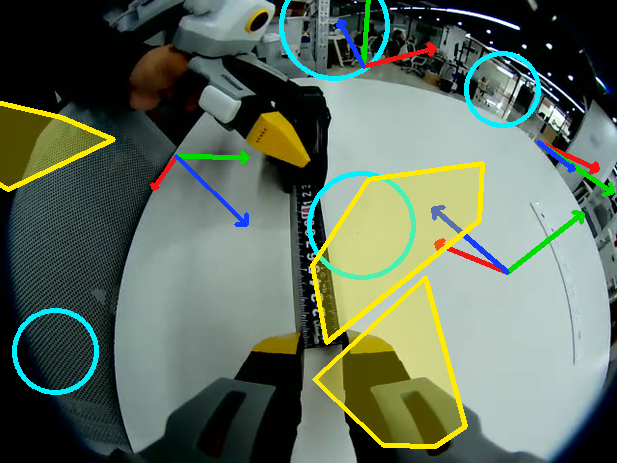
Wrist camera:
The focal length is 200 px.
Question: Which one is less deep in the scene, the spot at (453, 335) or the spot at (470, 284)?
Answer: Should be the spot at (453, 335).

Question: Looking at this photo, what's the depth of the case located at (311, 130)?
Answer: Its depth is about 146 mm.

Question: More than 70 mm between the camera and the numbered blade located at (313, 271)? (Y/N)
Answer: Y

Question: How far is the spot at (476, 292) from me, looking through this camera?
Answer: About 136 mm from the camera.

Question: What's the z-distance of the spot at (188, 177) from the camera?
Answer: Roughly 211 mm.

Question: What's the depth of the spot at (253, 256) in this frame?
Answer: 156 mm.

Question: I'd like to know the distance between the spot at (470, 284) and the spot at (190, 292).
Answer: I get 239 mm.

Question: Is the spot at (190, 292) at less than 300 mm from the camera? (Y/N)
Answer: Y

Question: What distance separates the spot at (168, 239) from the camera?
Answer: It's roughly 165 mm from the lens.

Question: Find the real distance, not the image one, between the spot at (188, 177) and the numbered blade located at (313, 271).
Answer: Somewhere around 200 mm.

